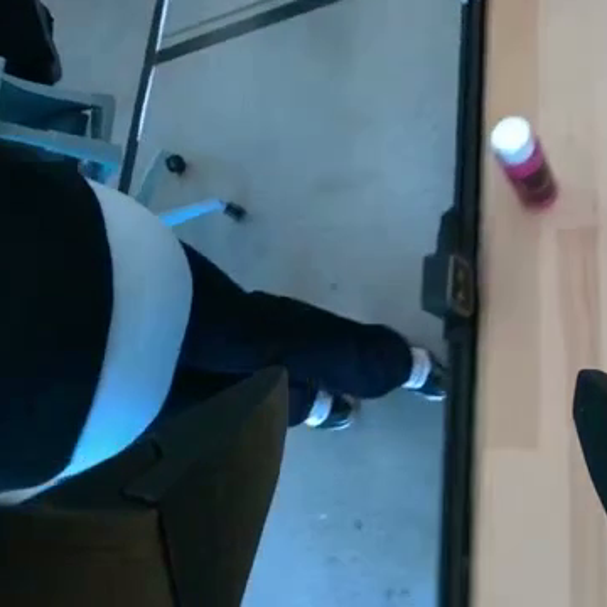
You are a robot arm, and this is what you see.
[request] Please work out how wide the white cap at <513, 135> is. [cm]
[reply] 2.9cm
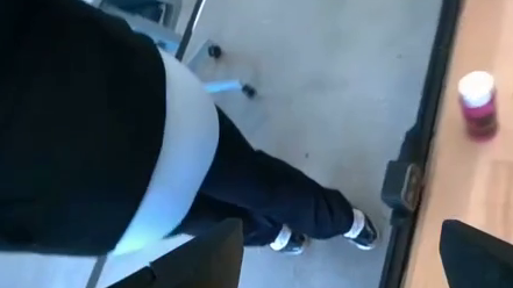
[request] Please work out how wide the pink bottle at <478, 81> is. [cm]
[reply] 3.1cm
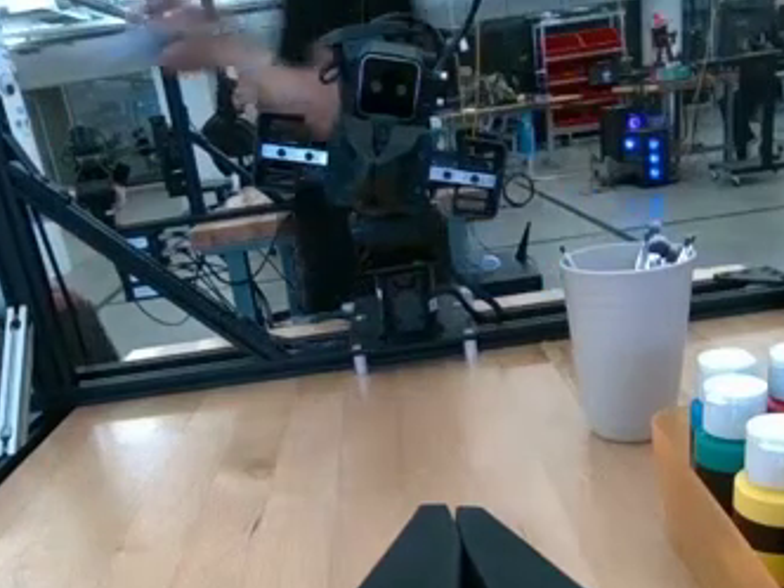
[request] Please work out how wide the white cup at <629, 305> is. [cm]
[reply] 7.1cm
